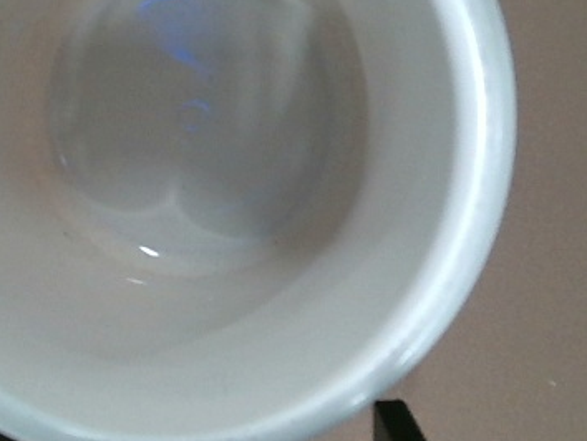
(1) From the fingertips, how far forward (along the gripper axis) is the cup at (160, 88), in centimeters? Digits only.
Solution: 1.5
